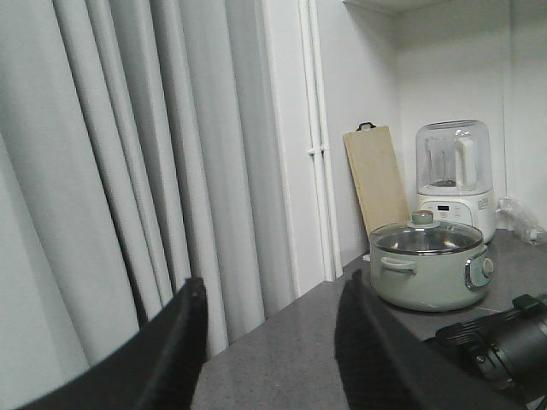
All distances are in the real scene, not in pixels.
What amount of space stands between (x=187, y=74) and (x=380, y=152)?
76.4 cm

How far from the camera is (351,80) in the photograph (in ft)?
4.08

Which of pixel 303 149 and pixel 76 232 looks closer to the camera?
pixel 76 232

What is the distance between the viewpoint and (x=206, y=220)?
823 millimetres

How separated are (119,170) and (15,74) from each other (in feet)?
0.63

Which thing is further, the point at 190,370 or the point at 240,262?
the point at 240,262

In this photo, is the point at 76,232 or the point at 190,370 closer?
the point at 190,370

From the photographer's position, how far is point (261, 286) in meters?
0.97

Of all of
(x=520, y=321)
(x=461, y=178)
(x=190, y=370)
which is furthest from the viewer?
(x=461, y=178)

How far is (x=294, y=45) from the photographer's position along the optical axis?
1.04 m

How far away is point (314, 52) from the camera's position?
3.531 ft

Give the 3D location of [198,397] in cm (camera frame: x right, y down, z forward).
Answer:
(-12.5, 34.9, 70.8)

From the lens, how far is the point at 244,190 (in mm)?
900

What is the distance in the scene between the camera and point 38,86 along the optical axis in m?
0.60

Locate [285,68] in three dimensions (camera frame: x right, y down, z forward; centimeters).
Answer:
(2.8, -28.8, 101.9)

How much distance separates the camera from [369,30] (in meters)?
1.33

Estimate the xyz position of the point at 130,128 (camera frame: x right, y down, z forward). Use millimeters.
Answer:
(-235, -97, 692)

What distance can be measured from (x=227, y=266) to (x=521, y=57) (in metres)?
1.06

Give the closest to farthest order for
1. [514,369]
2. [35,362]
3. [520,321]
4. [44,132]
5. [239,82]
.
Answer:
[514,369] → [520,321] → [35,362] → [44,132] → [239,82]

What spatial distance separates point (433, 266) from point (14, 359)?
73.2cm

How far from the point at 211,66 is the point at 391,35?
0.84 metres

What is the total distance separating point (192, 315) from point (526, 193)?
1448 mm

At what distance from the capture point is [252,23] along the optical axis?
3.067 feet
